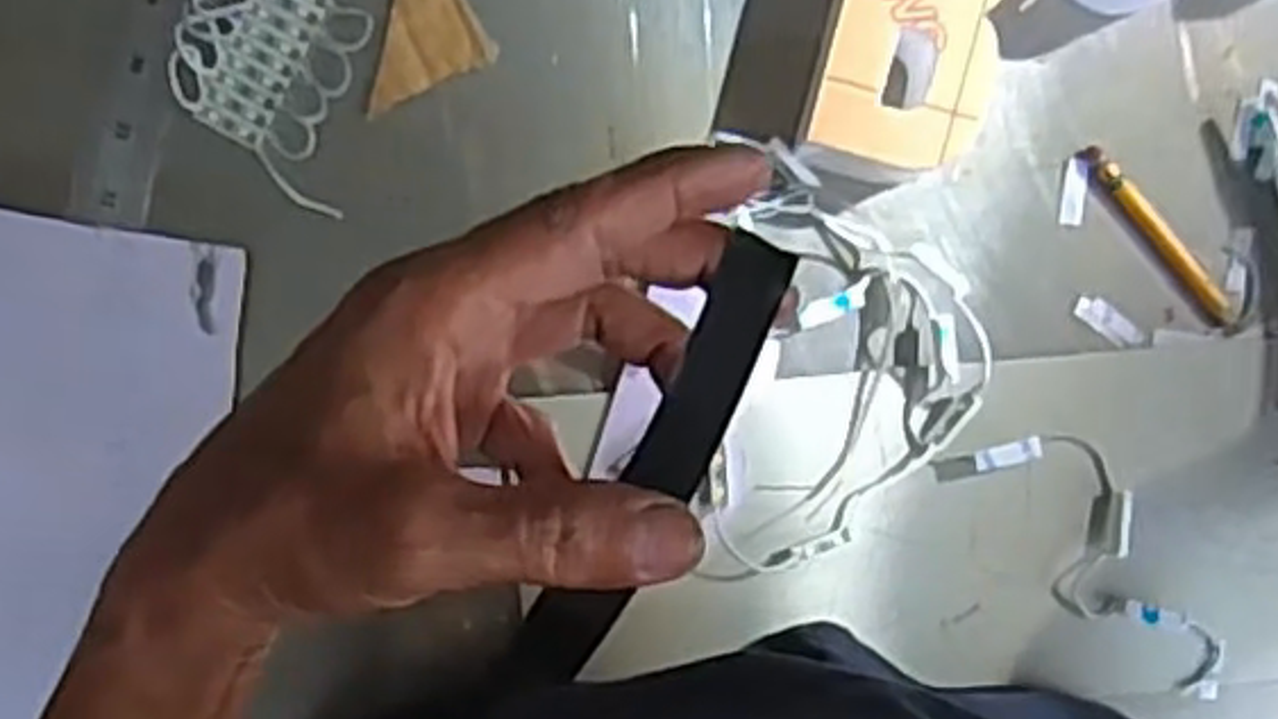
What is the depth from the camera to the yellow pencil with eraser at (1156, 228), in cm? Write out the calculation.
Opposite edges: (1082, 150), (1233, 330)
Real size parallel to the image plane ~ 9.2 cm
Size in the image = sqrt((1233 - 1082)**2 + (330 - 150)**2) = 235 px
Focal length ~ 1340 px
Distance from the camera = focal length * real size / size in the image = 1340 * 9.2 / 235 = 52.5 cm
